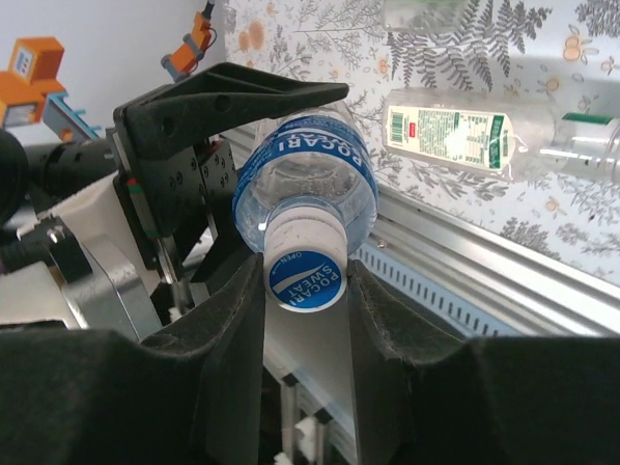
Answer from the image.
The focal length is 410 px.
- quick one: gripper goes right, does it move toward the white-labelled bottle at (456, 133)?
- yes
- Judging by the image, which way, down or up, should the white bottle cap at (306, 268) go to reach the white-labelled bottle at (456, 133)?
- up
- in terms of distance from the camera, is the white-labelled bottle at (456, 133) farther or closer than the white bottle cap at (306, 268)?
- farther
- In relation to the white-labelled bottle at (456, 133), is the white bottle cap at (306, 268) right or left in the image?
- left
